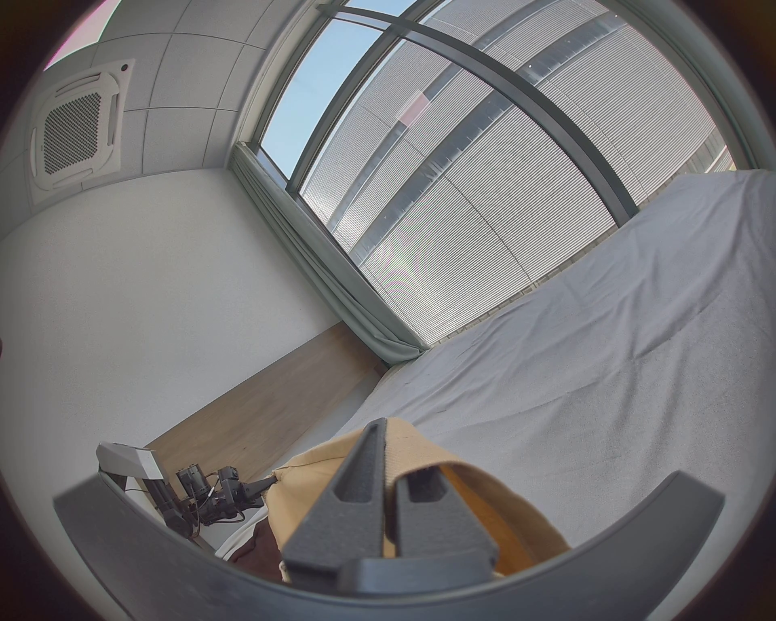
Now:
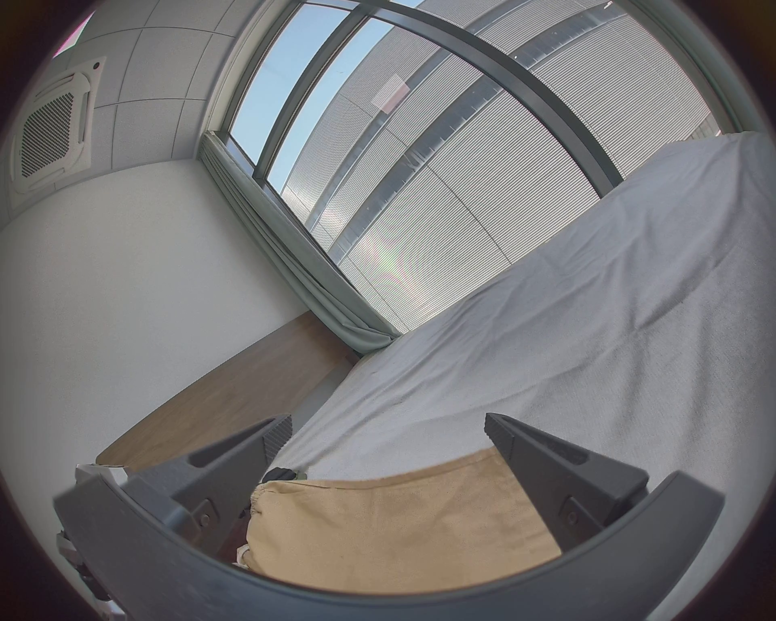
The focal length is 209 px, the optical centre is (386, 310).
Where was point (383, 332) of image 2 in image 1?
[412, 345]
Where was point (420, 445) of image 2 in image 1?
[472, 444]
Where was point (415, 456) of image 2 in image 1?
[469, 452]
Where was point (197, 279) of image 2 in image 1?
[234, 288]
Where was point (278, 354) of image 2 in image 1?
[313, 363]
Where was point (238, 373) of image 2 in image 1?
[276, 380]
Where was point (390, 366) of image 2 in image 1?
[425, 378]
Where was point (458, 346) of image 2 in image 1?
[493, 362]
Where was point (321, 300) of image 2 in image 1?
[354, 313]
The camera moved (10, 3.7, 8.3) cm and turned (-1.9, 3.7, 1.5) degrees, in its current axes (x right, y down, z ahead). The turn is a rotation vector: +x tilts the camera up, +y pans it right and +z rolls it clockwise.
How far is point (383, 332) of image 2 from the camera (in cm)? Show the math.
In image 1: (412, 345)
Lens distortion: small
Without the rotation = (412, 345) rotated by (1.9, -3.7, -1.5) degrees = (399, 337)
Shift in x = 399 − 383 = 16 px
Pixels from centre = 399 − 386 = 13 px
Depth = (focal length × move right − pixels from centre × move ahead) / shift = (209 × 10 − 13 × 8.3) / 16 = (2090 − 107.9) / 16 = 1982.1 / 16 = 123.9 cm
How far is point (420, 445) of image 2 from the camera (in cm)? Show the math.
In image 1: (472, 444)
Lens distortion: too large to triangulate
Depth ≈ 29.1 cm
